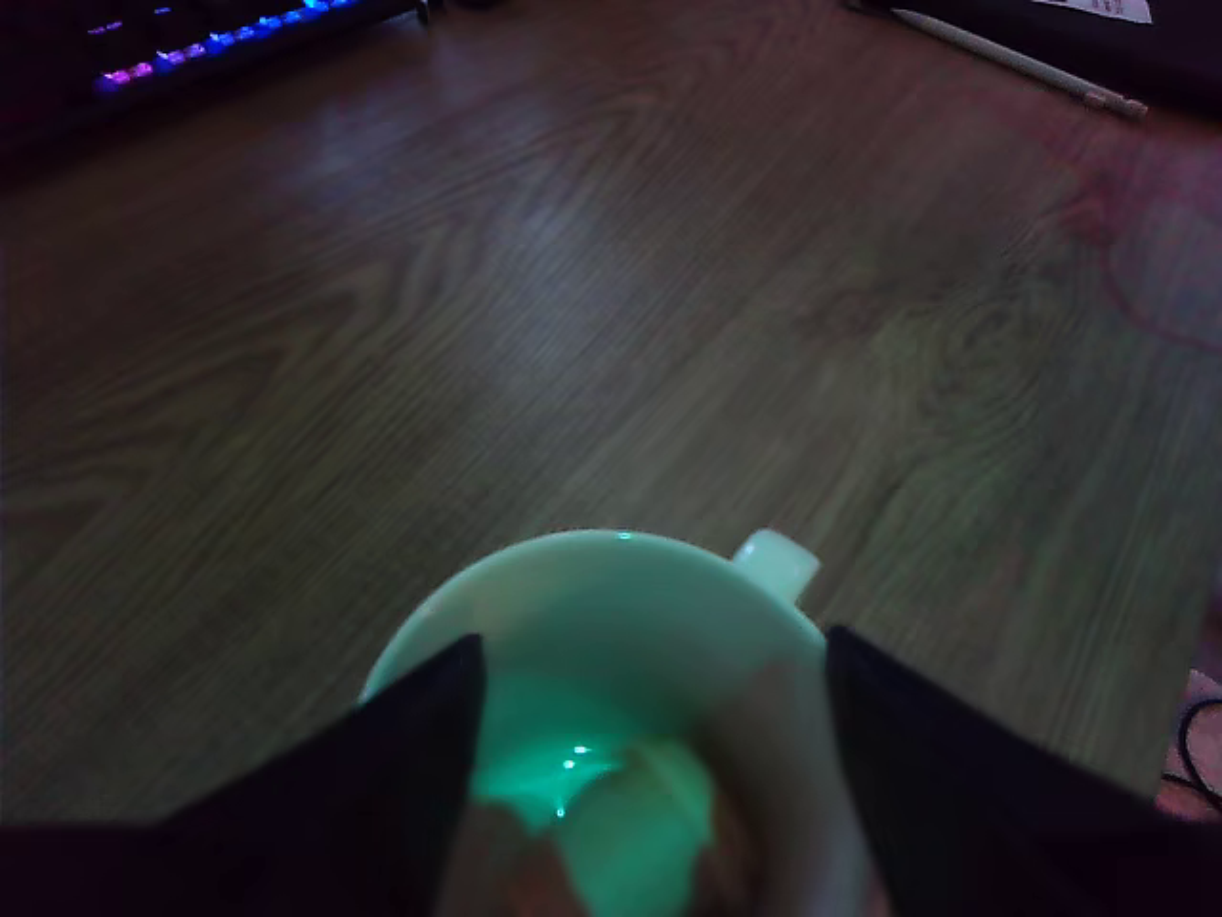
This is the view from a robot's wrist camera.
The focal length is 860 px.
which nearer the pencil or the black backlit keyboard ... The black backlit keyboard.
